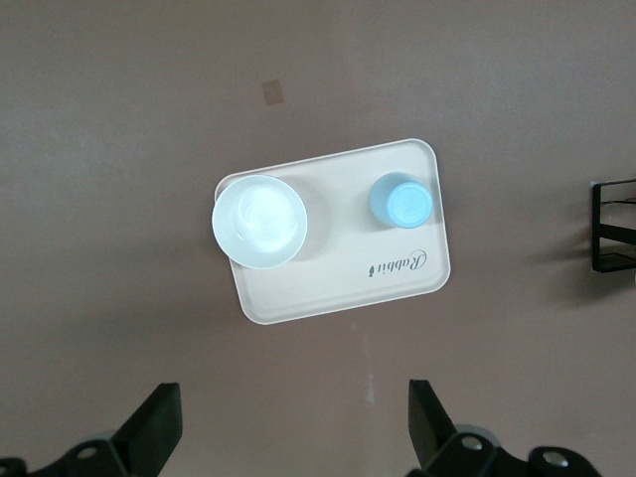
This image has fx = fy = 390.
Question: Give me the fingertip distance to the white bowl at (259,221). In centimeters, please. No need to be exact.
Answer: 38 cm

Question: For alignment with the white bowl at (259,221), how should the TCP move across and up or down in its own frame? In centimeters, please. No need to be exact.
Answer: left by 7 cm, up by 6 cm

